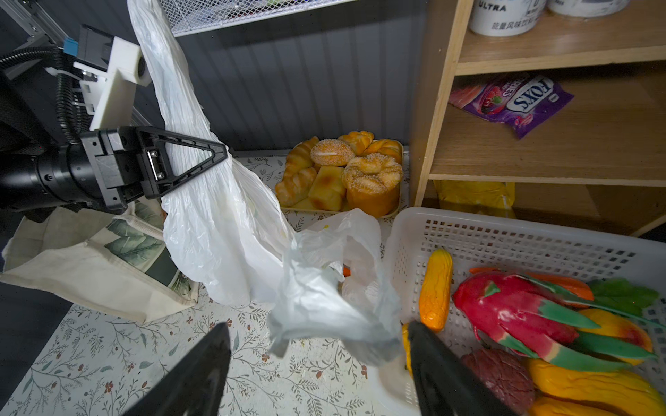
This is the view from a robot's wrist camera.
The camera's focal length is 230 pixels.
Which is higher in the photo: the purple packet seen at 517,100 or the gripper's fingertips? the purple packet seen at 517,100
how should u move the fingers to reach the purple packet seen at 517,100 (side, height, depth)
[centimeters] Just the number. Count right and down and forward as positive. [28.9, -6.0, 30.0]
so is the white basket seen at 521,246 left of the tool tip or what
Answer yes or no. no
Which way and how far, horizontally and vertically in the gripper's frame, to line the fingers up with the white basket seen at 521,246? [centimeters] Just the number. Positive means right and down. [30.7, 12.6]
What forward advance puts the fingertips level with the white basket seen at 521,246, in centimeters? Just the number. 22.2
